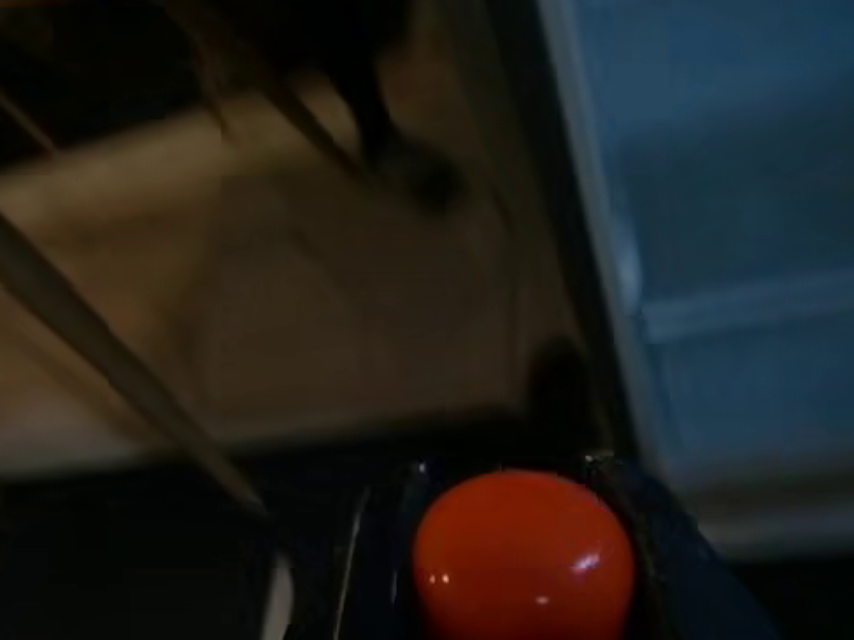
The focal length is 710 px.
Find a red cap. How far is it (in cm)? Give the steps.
Position in the image: (521, 602)
Opposite edges: (421, 631), (623, 631)
Size in pixels = 623 - 421 = 202 px
Physical size ≈ 2.1 cm
Distance = focal length · physical size / size in pixels = 710 · 2.1 / 202 = 7.4 cm
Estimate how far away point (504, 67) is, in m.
0.365
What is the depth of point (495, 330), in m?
0.917
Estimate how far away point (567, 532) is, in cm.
7.4
